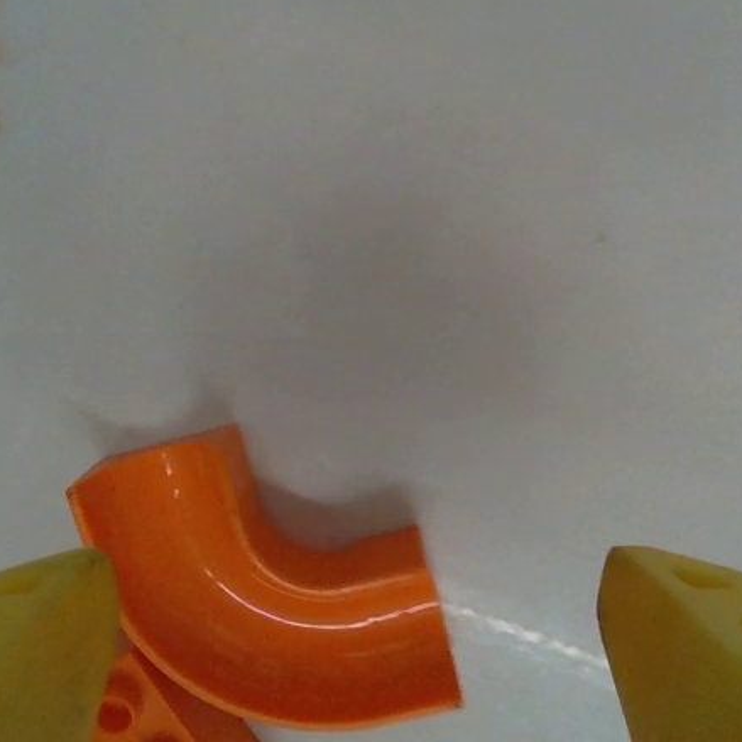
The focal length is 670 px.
Input: left or right to line up w/ the curved orange lego at [261, 590]? Format: JSON
Output: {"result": "left"}
Input: camera view, up or down, to get the fingers pointed at the studded orange lego at [125, 712]
Format: JSON
Output: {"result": "down"}
Input: Where is the studded orange lego at [125, 712] left-right relative to the gripper fingers, and how far in centimetres? Format: JSON Count left as positive.
Output: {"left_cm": 4.5}
